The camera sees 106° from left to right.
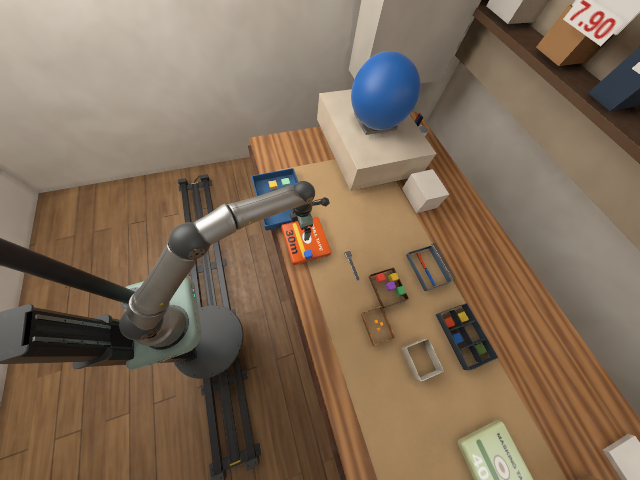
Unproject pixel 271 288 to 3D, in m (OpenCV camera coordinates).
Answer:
(-0.380, 0.380, 1.873)

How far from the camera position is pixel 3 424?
4.564 ft

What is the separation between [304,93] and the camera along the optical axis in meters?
2.025

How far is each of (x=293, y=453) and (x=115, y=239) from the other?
2.038 meters

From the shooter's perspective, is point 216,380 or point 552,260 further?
point 552,260

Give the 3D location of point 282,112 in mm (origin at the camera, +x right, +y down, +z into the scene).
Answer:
(-332, -1129, 2114)

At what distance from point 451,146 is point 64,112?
3271 millimetres

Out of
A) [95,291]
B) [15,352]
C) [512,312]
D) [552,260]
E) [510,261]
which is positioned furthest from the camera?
[552,260]

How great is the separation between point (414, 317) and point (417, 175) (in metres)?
0.744

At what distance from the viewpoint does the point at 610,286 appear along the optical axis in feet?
5.316

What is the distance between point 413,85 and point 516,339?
1261 millimetres

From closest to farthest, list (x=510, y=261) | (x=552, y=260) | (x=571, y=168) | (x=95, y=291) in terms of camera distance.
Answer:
(x=95, y=291), (x=510, y=261), (x=571, y=168), (x=552, y=260)

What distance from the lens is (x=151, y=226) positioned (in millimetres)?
2009

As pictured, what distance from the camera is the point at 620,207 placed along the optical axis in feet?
4.317

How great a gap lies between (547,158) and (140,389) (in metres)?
3.245

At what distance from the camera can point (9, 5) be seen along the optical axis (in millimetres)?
1154

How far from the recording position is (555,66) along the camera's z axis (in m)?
1.293

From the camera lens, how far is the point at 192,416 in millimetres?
1485

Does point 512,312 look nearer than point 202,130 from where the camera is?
Yes

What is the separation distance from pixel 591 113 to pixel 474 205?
631mm

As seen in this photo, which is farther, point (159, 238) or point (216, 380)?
point (159, 238)

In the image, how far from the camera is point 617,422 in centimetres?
98.3

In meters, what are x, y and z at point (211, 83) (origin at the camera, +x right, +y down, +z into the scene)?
(-0.786, -1.134, 1.732)
